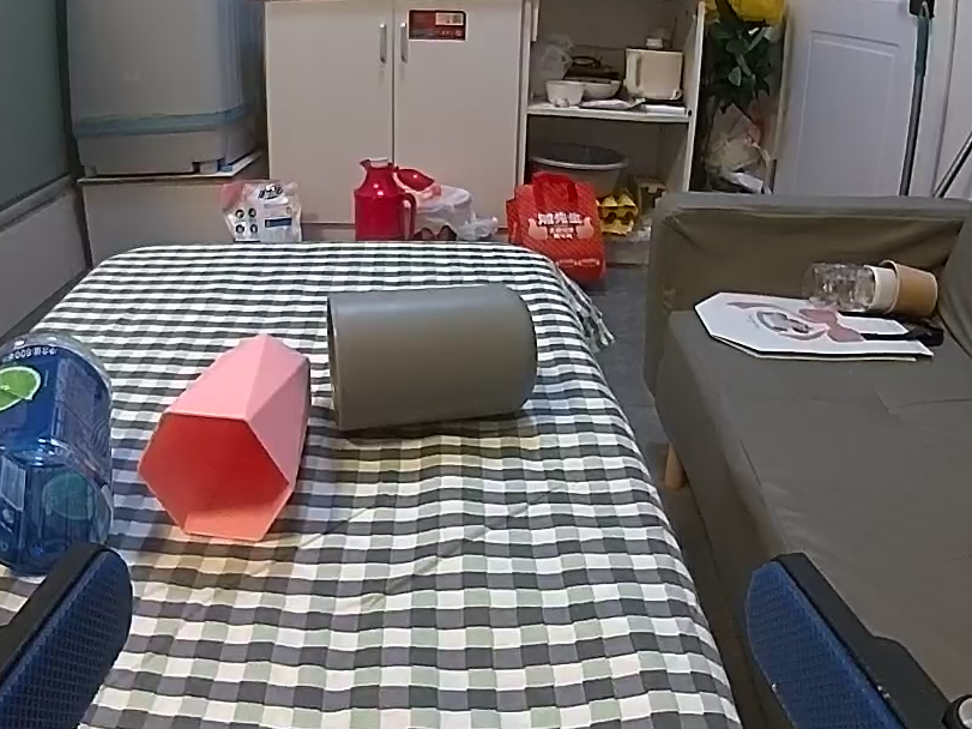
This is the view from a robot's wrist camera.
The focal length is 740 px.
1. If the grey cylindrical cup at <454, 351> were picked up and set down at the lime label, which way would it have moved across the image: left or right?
left
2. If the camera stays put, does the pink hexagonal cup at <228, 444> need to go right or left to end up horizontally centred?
right
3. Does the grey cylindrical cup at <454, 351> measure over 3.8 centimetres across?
Yes
